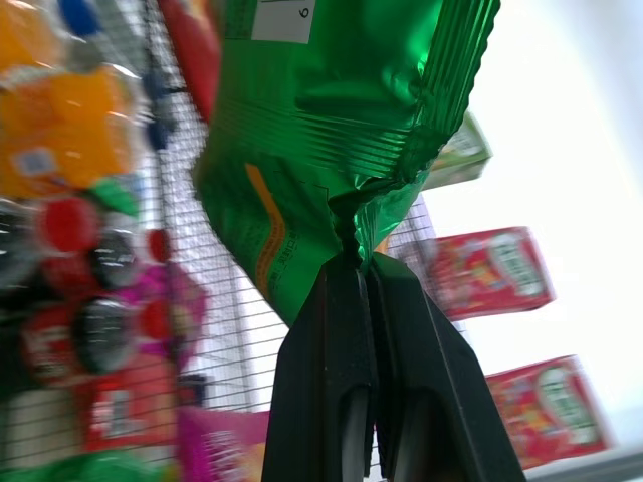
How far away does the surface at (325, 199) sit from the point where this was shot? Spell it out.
ninety-nine millimetres
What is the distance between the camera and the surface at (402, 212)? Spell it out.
ninety-five millimetres
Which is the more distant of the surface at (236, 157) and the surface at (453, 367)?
the surface at (236, 157)
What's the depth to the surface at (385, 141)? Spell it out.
eighty-eight millimetres
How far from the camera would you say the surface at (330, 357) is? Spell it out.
sixty-two millimetres
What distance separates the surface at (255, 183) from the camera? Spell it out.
one hundred twenty millimetres
